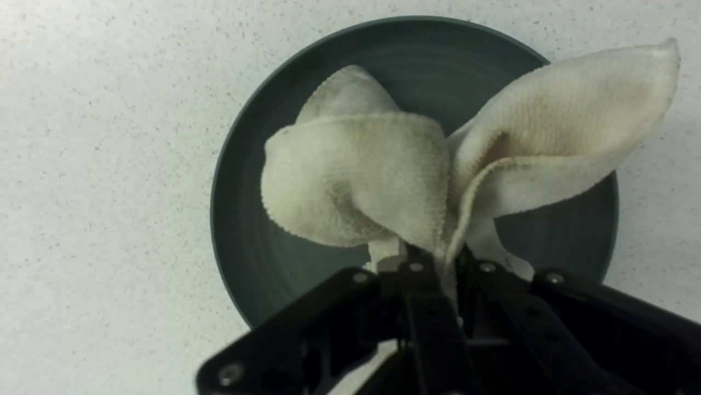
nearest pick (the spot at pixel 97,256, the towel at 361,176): The towel at 361,176
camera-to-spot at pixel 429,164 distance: 14 centimetres
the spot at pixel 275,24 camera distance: 26 centimetres
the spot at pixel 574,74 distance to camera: 13 centimetres
